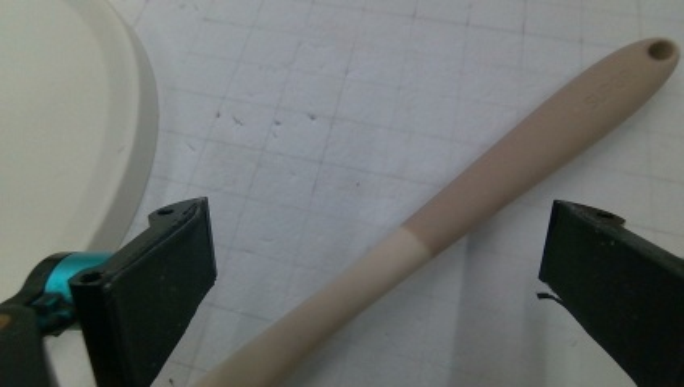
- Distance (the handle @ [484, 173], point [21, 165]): 16 cm
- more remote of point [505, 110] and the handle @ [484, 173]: point [505, 110]
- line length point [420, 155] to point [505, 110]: 4 cm
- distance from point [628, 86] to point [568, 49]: 3 cm
